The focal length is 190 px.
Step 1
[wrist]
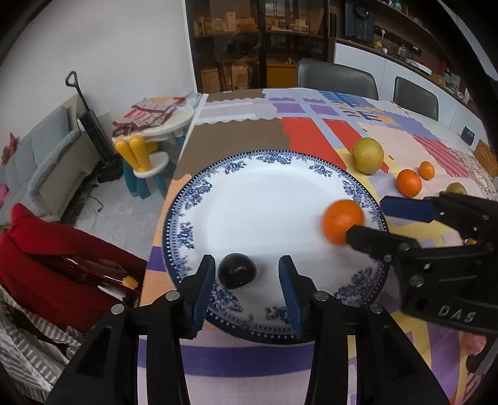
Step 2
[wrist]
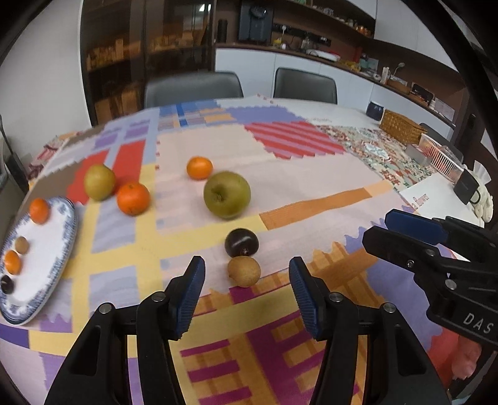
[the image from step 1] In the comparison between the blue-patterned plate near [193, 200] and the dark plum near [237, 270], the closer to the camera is the dark plum.
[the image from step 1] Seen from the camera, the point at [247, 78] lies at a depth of 103.3cm.
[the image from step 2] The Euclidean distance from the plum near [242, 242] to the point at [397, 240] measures 11.9cm.
